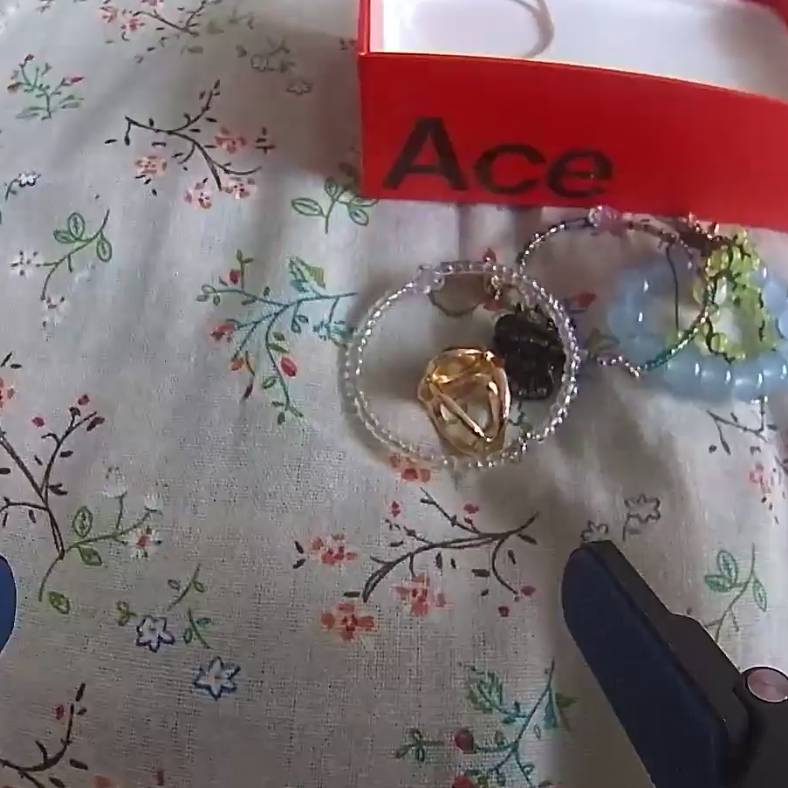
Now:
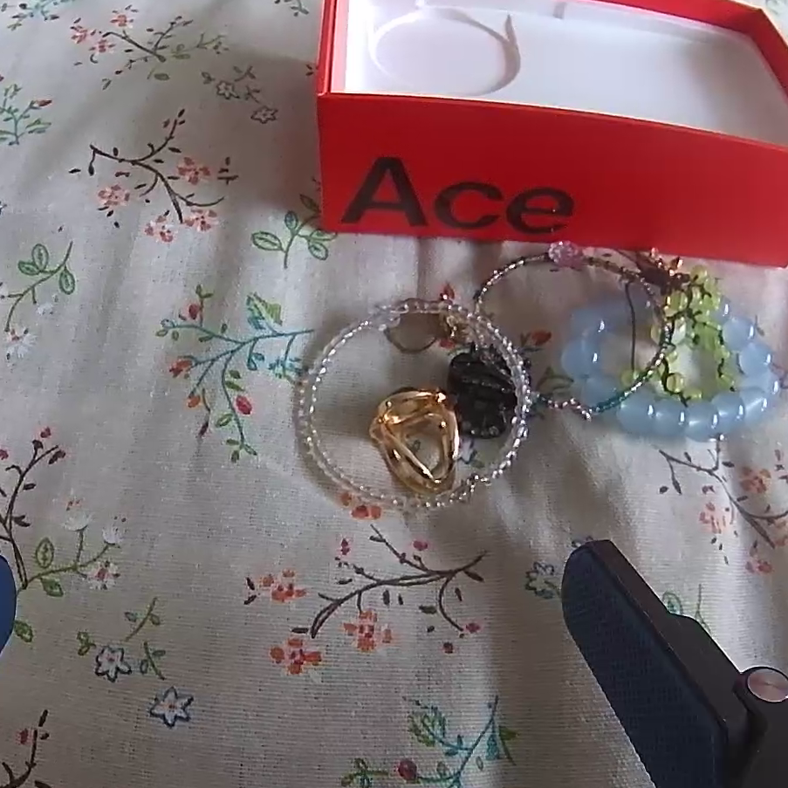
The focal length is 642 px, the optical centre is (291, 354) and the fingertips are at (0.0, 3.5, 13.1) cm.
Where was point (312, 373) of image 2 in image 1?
[357, 335]
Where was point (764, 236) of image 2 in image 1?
out of view
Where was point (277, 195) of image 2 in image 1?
[315, 164]
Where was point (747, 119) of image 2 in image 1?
[775, 86]
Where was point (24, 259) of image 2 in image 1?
[60, 228]
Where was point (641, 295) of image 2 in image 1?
[682, 257]
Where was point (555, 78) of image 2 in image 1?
[588, 48]
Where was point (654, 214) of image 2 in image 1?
[690, 178]
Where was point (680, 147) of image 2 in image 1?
[716, 103]
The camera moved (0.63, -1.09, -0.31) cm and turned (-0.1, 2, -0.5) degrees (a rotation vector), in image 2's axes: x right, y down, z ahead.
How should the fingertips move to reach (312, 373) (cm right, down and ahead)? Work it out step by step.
Match in image 1: (357, 335)
Lens distortion: small
Without the rotation = (357, 335) rotated by (0.1, -2, 0.5) degrees = (335, 334)
Disparity in y = 334 − 373 = -39 px
Pixels from centre = 334 − 354 = -20 px
Depth = (focal length × move down − pixels from centre × move ahead) / disparity = (642 × (-1.09) − (-20) × (-0.31)) / (-39) = (-699.78 − 6.2) / (-39) = -705.98 / (-39) = 18.1 cm
Right of the camera = (x − centre x) × depth / focal length = (312 − 291) × 18.1 / 642 = 0.6 cm
Down from the camera = (y − centre y) × depth / focal length = (373 − 354) × 18.1 / 642 = 0.5 cm
Offset = (right, down, depth) − fingertips = (0.6, 0.5, 18.1) − (0.0, 3.5, 13.1) = (0.6, -3.0, 5.0) cm
If I closed now, would that point be between the fingertips? no
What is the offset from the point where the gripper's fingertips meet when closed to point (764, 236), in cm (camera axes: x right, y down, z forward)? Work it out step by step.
Match in image 1: out of view, so can't triangulate
Depth by eye ≈ 17.5 cm
Right of the camera ≈ 16.3 cm
Down from the camera ≈ -4.1 cm
Offset = (right, down, depth) − fingertips = (16.3, -4.1, 17.5) − (0.0, 3.5, 13.1) = (16.3, -7.6, 4.4) cm
If I closed now, would that point be between the fingertips? no
